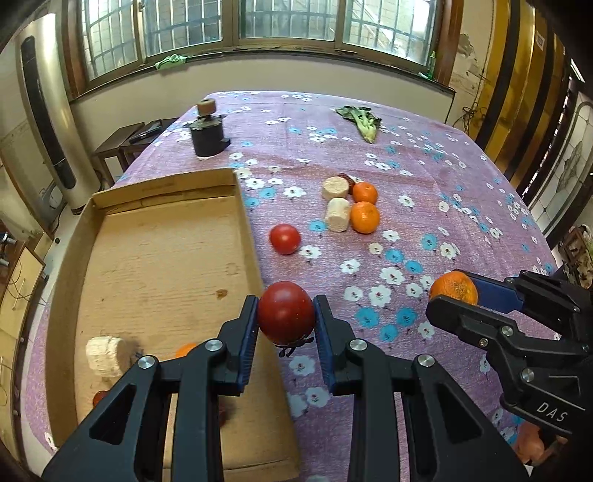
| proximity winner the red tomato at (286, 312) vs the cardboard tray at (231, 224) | The red tomato. |
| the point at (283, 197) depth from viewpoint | 11.2 inches. |
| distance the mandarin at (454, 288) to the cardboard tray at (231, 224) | 8.7 inches. |
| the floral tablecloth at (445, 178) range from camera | 13.7 inches. |
